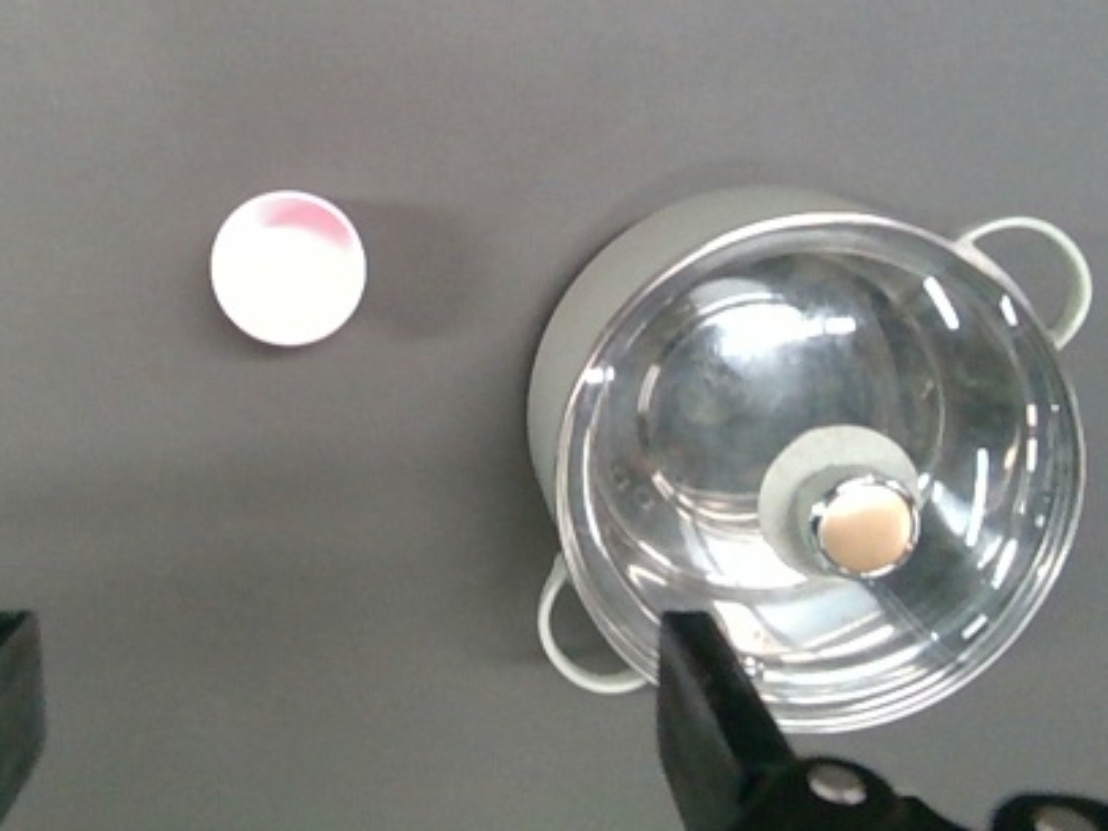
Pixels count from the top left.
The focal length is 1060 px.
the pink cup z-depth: 585 millimeters
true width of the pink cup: 85 millimeters
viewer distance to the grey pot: 474 millimeters
